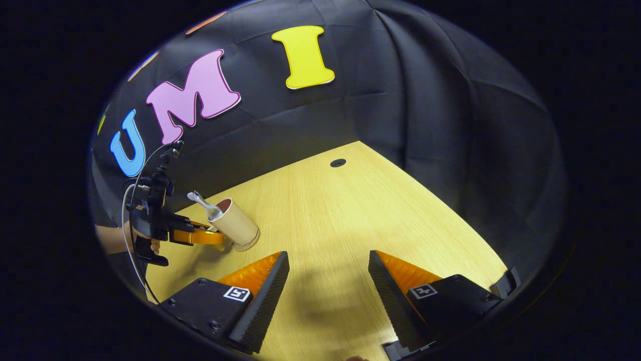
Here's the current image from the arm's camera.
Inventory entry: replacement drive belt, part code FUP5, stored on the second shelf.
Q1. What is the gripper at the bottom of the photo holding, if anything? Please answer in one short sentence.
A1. The gripper is not holding anything between its jaws.

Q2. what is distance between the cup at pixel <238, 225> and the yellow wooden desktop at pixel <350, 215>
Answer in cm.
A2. 23.2 cm.

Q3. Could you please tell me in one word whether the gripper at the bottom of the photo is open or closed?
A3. Open

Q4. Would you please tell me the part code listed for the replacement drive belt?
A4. Part code FUP5

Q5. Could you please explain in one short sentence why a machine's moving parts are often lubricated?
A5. Lubrication reduces friction and wear between moving parts.

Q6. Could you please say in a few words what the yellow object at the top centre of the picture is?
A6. A yellow letter I

